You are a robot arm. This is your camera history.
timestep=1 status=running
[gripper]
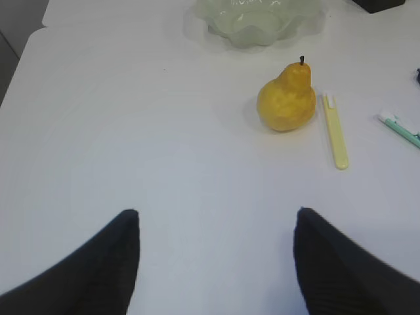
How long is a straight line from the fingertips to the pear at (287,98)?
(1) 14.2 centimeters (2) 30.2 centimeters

(2) 30.2 centimeters

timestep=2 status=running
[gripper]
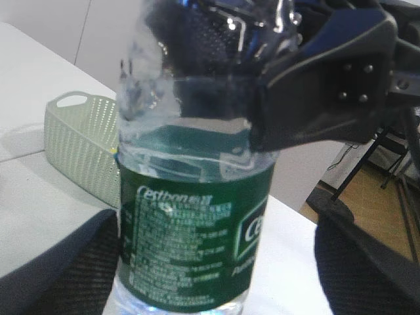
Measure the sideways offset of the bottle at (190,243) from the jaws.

Left by 0.8 centimeters

